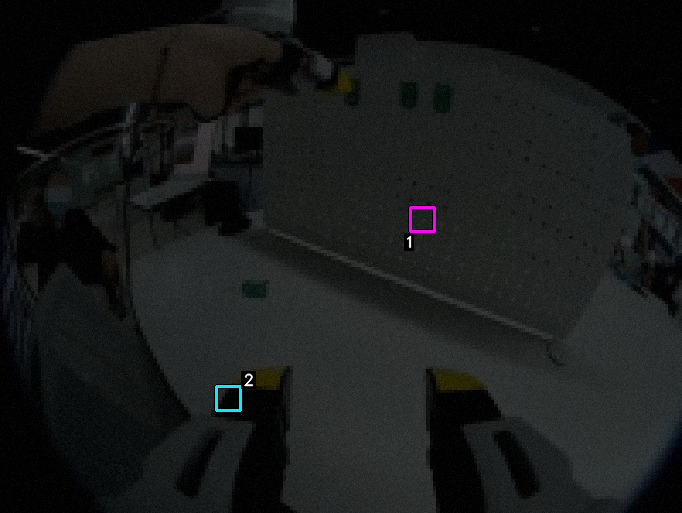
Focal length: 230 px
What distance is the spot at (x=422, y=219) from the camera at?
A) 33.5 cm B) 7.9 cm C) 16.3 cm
A
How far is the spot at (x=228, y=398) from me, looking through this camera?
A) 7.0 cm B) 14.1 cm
A
